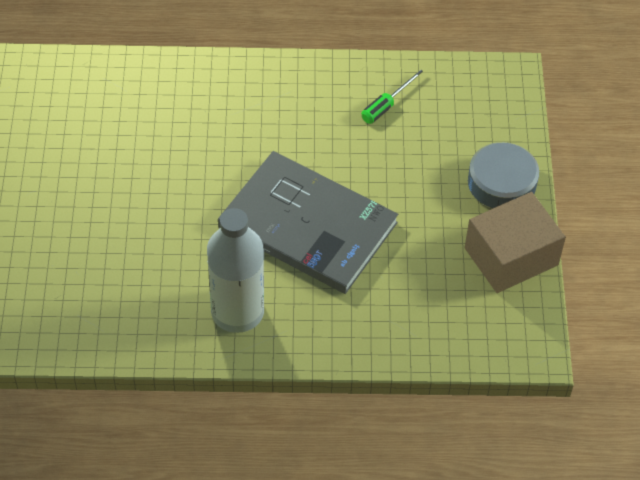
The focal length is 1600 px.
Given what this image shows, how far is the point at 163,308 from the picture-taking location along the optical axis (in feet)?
6.117

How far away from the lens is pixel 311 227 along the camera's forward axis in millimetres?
1913

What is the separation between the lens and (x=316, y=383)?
1817mm

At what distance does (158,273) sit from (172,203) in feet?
0.339

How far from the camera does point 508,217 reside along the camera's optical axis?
6.147 feet

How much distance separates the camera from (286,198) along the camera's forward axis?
76.24 inches

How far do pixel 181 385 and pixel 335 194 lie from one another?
0.307m

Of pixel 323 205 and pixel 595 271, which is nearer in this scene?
pixel 323 205

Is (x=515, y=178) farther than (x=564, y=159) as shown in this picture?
No

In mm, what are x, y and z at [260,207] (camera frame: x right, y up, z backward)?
(-72, 39, -1928)

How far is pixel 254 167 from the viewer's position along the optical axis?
198.5cm

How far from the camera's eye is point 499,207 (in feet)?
6.174

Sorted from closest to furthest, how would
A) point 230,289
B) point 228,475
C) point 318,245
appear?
point 230,289 → point 318,245 → point 228,475

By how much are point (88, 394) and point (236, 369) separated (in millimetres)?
785

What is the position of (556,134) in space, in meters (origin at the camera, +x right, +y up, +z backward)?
(0.426, 0.190, -2.872)

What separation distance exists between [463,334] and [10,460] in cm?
93.1

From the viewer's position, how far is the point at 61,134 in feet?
6.590
